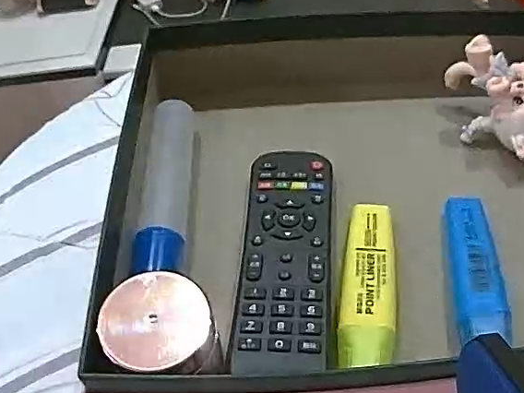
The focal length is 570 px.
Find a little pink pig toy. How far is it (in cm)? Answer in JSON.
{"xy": [508, 113], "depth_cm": 29.3}
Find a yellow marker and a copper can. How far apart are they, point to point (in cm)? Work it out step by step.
Yellow marker: pixel (366, 283), depth ≈ 25.0 cm
Copper can: pixel (154, 321), depth ≈ 20.7 cm
Offset in the image plane ≈ 9.2 cm
Depth offset = 25.0 - 20.7 = 4.3 cm
Distance = sqrt(offset in the image plane^2 + depth offset^2) = sqrt(9.2^2 + 4.3^2) = 10.2 cm
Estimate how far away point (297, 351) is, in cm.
22.7
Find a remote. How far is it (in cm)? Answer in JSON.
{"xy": [283, 264], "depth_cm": 26.2}
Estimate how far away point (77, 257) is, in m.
0.30
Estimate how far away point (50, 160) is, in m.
0.35
